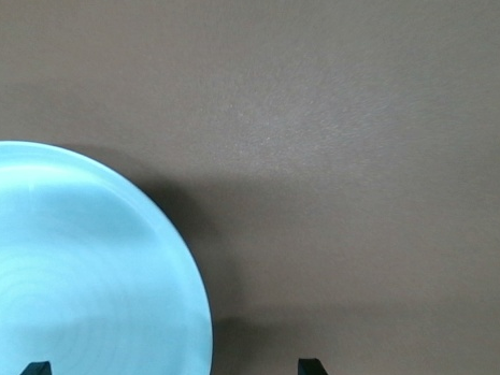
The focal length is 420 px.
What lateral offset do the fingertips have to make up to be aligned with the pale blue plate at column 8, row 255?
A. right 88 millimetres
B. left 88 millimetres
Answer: B
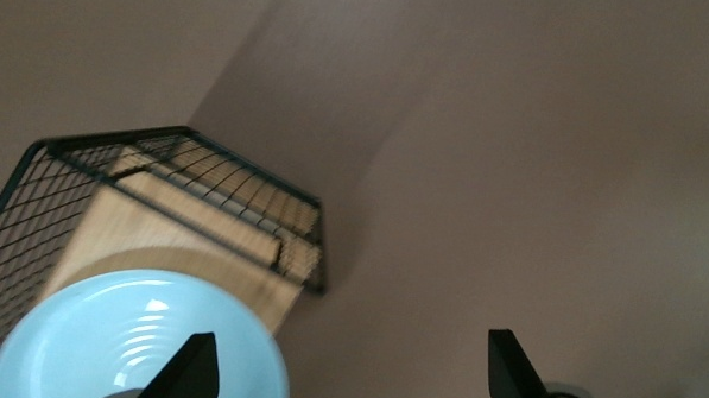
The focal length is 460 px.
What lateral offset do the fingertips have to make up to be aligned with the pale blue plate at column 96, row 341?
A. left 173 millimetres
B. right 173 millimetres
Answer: A
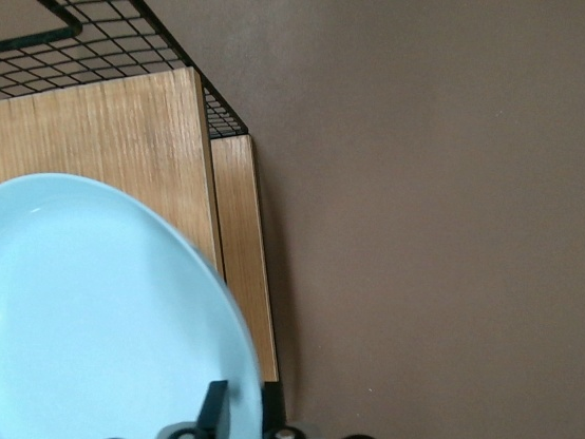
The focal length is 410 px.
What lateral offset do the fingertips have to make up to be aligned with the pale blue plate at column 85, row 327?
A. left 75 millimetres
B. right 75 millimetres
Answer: A
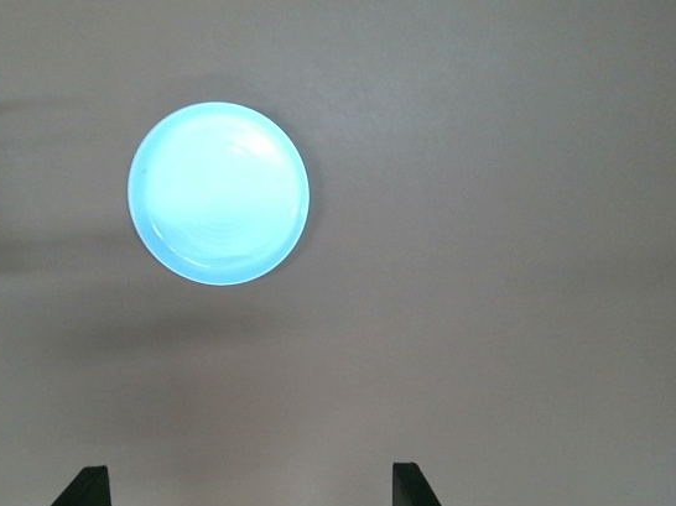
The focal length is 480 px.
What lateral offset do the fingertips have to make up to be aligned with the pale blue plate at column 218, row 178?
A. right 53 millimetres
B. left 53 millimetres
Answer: B
